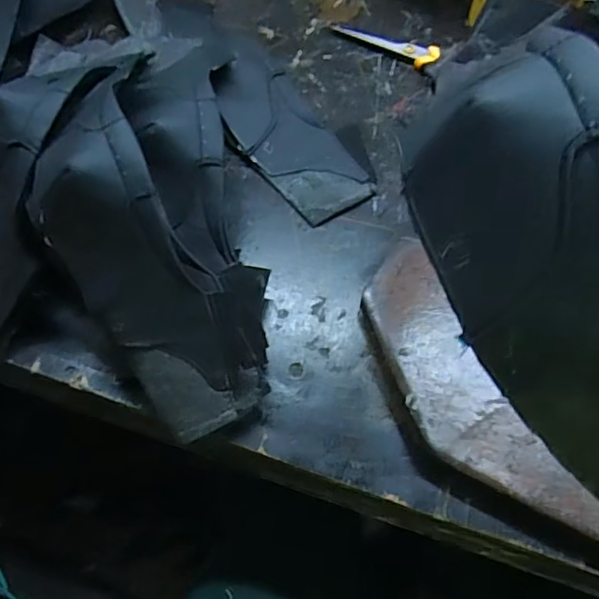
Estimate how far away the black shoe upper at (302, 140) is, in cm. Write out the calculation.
Opposite edges: (223, 66), (347, 210)
True size ≈ 17.0 cm
Apparent size = sqrt((347 - 223)^2 + (210 - 66)^2) = 190 px
Focal length ≈ 560 px
Distance from the camera = focal length * true size / apparent size = 560 * 17.0 / 190 = 50.1 cm
